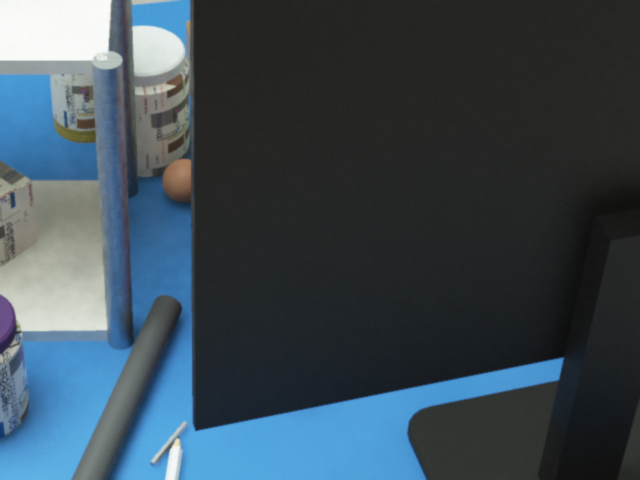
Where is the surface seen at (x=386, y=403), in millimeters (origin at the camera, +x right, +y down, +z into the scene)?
(54, 133, 1307)

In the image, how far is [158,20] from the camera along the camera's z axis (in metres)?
1.688

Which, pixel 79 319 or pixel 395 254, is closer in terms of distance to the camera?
pixel 395 254

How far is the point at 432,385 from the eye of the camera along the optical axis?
132.5 centimetres

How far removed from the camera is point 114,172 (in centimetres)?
120.7

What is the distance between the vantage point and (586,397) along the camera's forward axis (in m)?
1.154

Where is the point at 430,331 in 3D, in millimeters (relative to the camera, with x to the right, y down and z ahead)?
(75, 62, 1095)

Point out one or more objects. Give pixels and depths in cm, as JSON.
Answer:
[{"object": "ball", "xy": [178, 180], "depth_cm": 144.9}]

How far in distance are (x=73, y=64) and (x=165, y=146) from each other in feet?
1.080

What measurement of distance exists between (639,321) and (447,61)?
28.0 cm

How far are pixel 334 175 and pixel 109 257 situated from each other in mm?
347

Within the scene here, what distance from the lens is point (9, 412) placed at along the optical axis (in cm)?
124.3

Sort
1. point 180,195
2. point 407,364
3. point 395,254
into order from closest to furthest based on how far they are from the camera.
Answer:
point 395,254
point 407,364
point 180,195

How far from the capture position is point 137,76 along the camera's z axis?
1.418 meters

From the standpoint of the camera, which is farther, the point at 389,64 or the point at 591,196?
the point at 591,196

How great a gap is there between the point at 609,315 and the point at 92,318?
0.459m

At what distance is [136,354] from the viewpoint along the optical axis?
4.264 ft

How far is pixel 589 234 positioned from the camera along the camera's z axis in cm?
107.8
